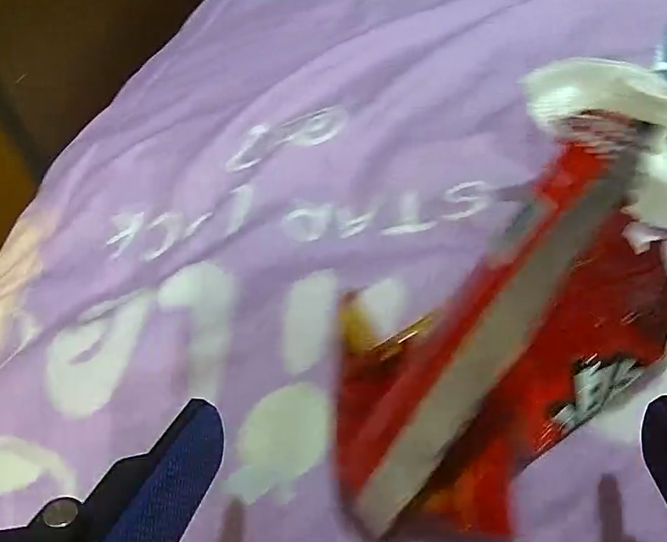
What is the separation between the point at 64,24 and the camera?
37.5 cm

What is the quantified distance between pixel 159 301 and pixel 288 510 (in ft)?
0.322

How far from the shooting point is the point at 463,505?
0.380 feet

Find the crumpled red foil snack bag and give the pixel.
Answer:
(501,350)

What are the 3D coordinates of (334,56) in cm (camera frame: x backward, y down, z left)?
(-28.5, -12.4, 0.3)

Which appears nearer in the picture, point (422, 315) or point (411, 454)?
point (411, 454)

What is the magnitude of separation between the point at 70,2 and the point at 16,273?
27.3cm

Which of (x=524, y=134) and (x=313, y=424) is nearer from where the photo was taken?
(x=313, y=424)

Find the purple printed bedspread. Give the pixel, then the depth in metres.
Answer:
(263, 104), 0.271 metres

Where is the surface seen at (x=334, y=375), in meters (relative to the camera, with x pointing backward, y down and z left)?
(-0.163, 0.033, 0.000)

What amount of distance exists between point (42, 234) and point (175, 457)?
227 millimetres

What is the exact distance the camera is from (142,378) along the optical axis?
0.181m

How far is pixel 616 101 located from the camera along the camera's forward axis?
14.8 centimetres

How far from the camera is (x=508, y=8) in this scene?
283 millimetres

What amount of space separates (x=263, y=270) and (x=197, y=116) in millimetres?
138

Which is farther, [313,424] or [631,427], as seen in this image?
[313,424]

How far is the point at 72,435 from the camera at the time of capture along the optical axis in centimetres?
17.6

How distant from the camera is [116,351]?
0.191 meters

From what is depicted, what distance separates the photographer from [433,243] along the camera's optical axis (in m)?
0.186
